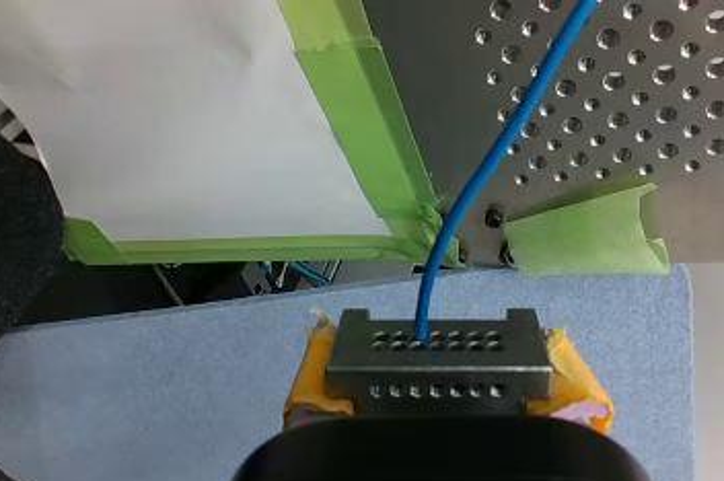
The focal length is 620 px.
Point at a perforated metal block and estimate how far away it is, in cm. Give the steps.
Pixel: (469, 373)
Endpoints: (330, 362), (548, 362)
Size in pixels = 548 - 330 = 218 px
True size ≈ 3.9 cm
Distance from the camera = focal length × true size / size in pixels = 620 × 3.9 / 218 = 11.1 cm
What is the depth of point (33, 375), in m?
0.499
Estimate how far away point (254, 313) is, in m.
0.423
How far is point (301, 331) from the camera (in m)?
0.429
